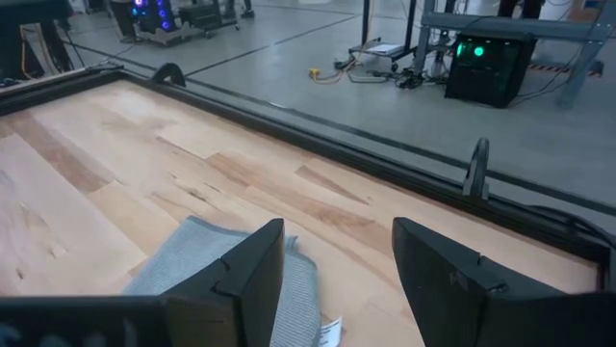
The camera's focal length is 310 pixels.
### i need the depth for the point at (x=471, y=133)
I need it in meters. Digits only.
2.06

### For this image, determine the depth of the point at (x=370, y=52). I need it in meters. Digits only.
3.14

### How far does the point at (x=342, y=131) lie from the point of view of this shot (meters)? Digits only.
2.18

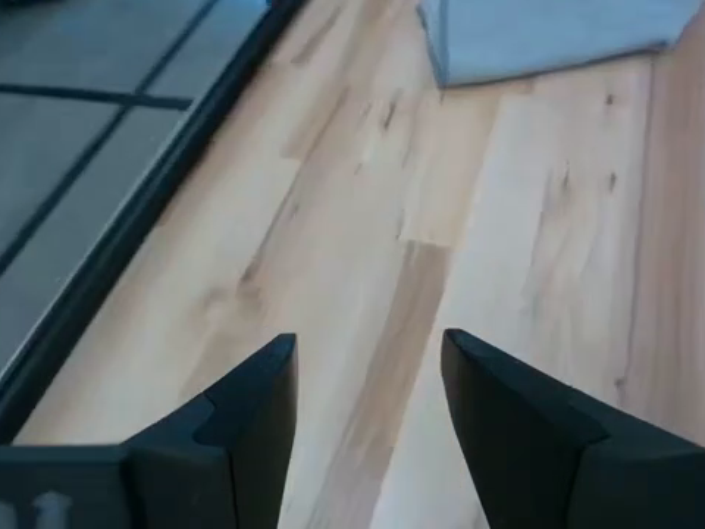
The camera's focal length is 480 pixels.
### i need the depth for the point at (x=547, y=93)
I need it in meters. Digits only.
0.36

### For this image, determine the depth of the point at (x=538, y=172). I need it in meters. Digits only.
0.33

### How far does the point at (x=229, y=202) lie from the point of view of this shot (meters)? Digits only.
0.36

